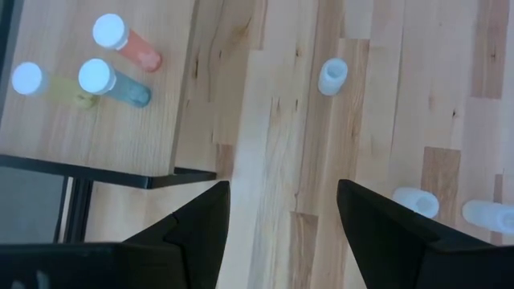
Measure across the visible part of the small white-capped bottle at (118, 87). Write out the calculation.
Real size ≈ 6.4 cm
Edge pixels: (80, 68), (148, 102)
Apparent size = √((148 − 80)² + (102 − 68)²) = 76 px
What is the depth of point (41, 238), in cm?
42.0
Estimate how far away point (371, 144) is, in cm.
36.7
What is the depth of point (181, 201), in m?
0.399
